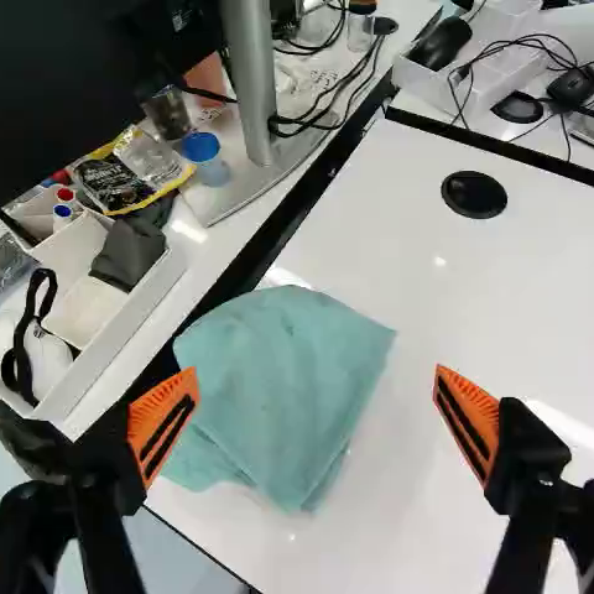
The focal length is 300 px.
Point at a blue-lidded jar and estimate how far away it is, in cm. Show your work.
Location: (199, 145)
Edges: (194, 134), (220, 186)
Size in the image = sqrt((220 - 194)**2 + (186 - 134)**2) = 58 px
True size ~ 8.5 cm
Distance from the camera = focal length * true size / size in the image = 300 * 8.5 / 58 = 44.0 cm
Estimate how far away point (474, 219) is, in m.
0.38
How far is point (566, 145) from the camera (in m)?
0.43
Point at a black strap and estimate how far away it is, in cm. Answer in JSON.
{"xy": [16, 364], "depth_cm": 33.7}
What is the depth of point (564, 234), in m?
0.37
